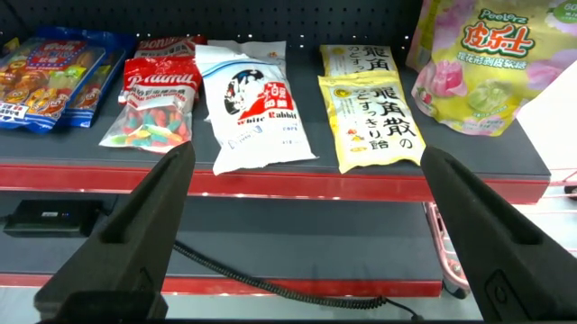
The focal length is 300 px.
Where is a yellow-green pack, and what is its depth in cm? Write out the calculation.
Position in the image: (373, 126)
Opposite edges: (330, 124), (411, 116)
Size in the image = √((411 − 330)² + (124 − 116)²) = 81 px
Physical size ≈ 10.3 cm
Depth = focal length × physical size / size in the image = 300 × 10.3 / 81 = 38.1 cm
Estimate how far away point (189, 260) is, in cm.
56.2
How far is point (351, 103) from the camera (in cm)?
37.4
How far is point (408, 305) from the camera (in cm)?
57.1
